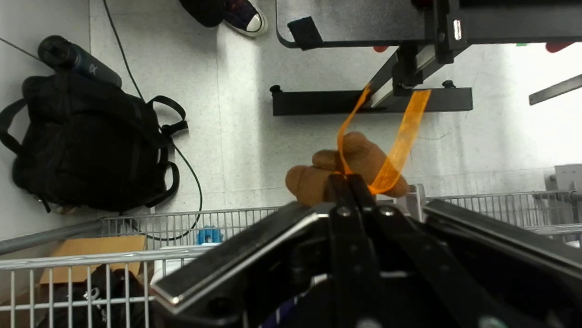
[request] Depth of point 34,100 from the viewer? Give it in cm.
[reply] 70.7 centimetres.
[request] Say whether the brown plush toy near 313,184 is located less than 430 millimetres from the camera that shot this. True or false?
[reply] True.
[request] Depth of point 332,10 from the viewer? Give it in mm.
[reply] 353 millimetres.
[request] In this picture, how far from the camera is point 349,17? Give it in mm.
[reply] 353 millimetres.
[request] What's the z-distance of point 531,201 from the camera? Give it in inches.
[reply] 41.1 inches.
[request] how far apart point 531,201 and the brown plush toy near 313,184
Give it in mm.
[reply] 1132 millimetres.
